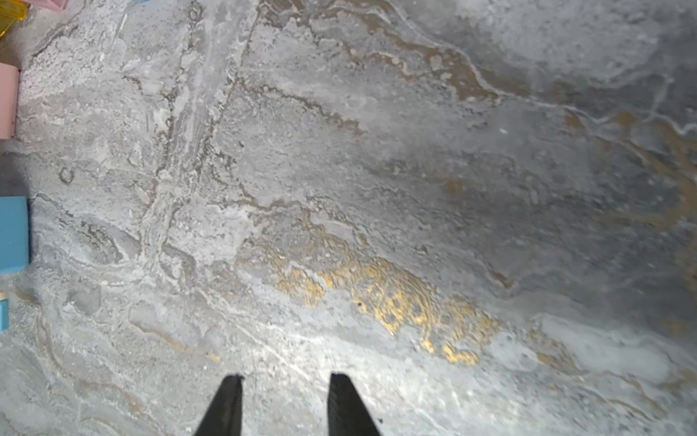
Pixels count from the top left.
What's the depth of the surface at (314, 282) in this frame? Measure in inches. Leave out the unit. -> 7.3
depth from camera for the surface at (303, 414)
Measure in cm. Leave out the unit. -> 19.0
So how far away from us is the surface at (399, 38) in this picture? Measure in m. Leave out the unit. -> 0.166
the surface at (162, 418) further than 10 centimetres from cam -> Yes.
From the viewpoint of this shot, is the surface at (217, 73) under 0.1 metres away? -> No.
